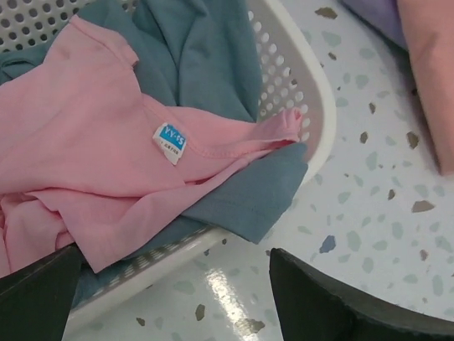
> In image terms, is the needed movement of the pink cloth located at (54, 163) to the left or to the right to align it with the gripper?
right
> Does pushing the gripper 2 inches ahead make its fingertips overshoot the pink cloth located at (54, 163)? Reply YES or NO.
NO
